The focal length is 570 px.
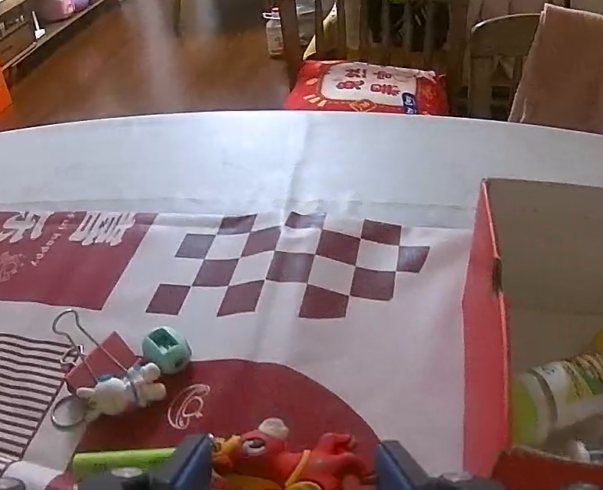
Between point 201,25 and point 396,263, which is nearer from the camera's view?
point 396,263

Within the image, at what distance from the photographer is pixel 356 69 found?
3.968ft

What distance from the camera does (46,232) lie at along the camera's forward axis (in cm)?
52.5

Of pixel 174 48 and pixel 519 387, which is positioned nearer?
pixel 519 387

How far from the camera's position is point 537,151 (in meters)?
0.573

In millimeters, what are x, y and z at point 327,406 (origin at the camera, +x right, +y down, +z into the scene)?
(16, 100, 344)

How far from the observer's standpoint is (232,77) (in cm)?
261.9

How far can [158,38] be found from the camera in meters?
3.255

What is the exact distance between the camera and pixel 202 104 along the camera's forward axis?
2.413 m

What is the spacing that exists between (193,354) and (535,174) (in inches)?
14.70

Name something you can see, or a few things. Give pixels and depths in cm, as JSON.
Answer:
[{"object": "red toy", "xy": [301, 477], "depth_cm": 12.7}, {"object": "bottle", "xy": [568, 396], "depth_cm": 28.1}]

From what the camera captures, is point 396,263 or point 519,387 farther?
point 396,263

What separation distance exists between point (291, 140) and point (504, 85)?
1.708 ft

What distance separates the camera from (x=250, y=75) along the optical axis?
8.582 feet

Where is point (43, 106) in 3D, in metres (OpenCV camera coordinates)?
(-1.310, -0.741, 2.668)

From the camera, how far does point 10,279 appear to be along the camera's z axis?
476 mm

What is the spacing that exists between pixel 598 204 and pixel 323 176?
0.278 metres

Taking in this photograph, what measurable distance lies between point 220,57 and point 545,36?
87.88 inches
